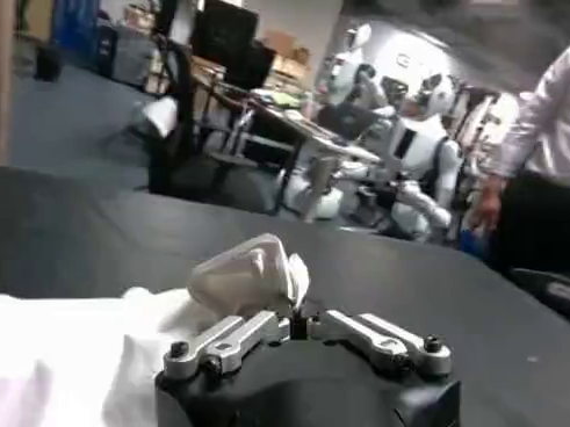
Could you estimate how far point (107, 109) is from the camera? Give it in metres. Just the number.
=> 4.12
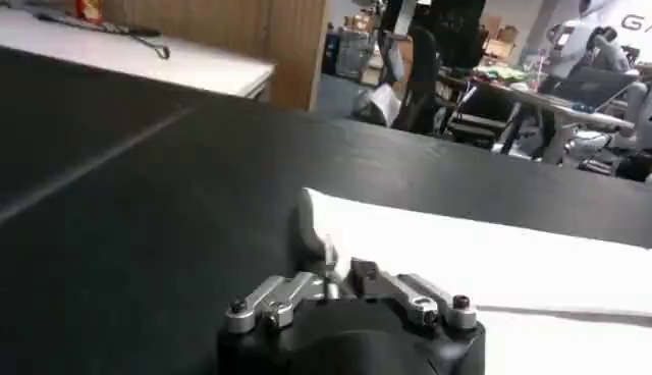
Could you estimate how far point (288, 88) is from the camera? Give it in metres. Just the number.
=> 1.09
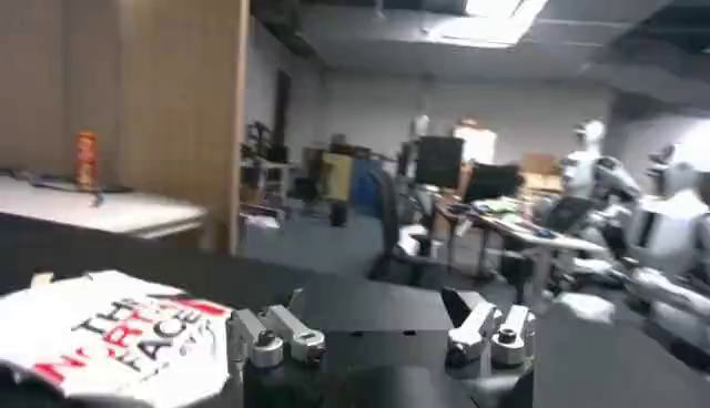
Could you estimate how far point (407, 100) is from the camera? Give it in metres. Just the number.
=> 7.83
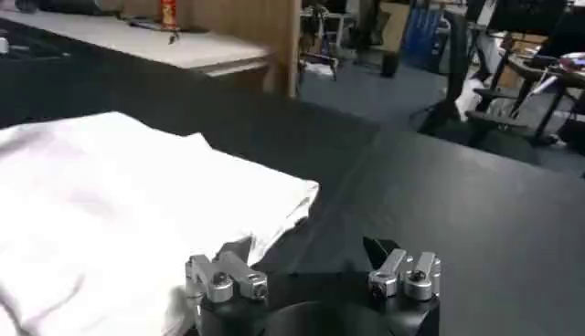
Could you estimate how far point (172, 314) is from the camera? Give it in metres. Just the number.
=> 0.16
